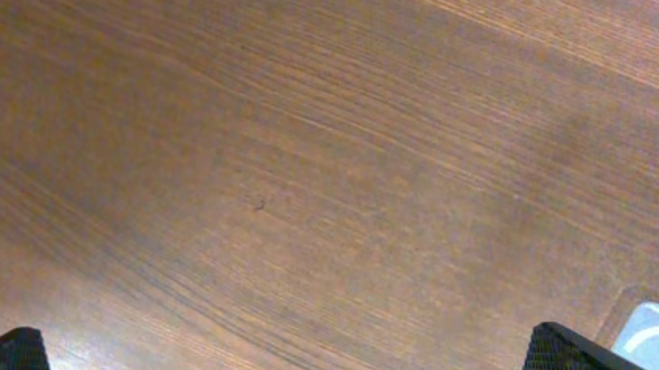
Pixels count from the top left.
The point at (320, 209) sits 0.36 m from the camera.
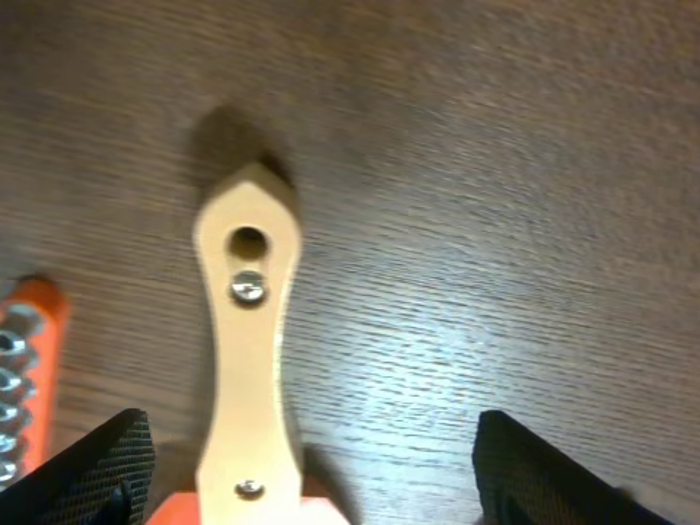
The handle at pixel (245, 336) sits 0.13 m from the camera.
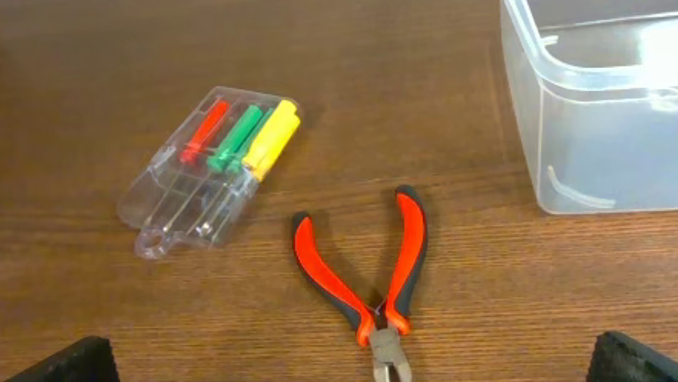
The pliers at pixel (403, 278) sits 0.23 m from the camera.
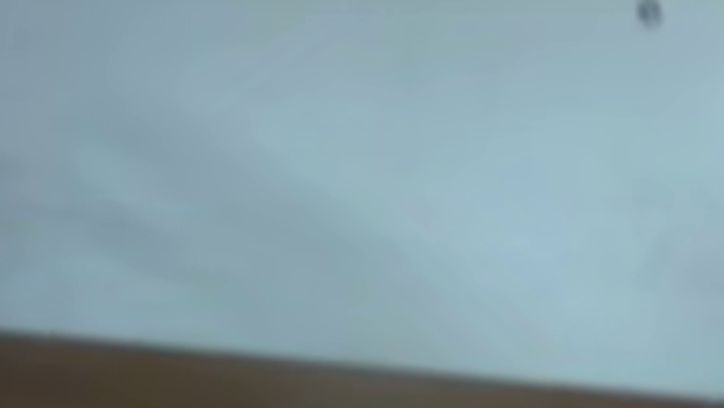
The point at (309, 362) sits 0.77 m from the camera.
